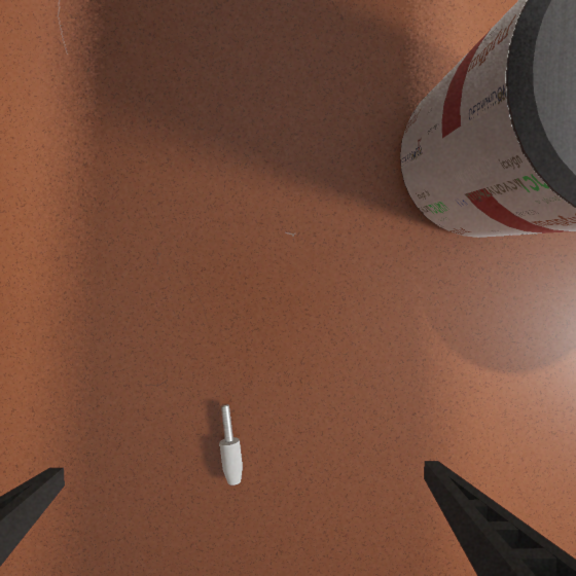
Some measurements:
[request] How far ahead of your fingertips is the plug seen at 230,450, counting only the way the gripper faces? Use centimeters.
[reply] Along the gripper's pointing direction, the plug seen at 230,450 lies ahead of the fingertips by 9.0 centimeters.
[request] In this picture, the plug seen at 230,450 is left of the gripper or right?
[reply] To line up with the plug seen at 230,450, the gripper must shift left.
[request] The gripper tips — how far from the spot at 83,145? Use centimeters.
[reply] Measured at the fingertips, my distance to the spot at 83,145 is 16.7 centimeters.
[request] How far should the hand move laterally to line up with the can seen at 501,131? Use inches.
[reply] Taken left-right from the claw, the can seen at 501,131 is located 2.6 inches to the right.
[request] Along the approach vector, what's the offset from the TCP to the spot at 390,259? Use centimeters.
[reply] The along-axis distance from the fingertips to the spot at 390,259 works out to 9.9 centimeters.
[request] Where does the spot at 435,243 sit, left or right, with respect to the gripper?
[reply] Measured against the claw, the spot at 435,243 lies right.
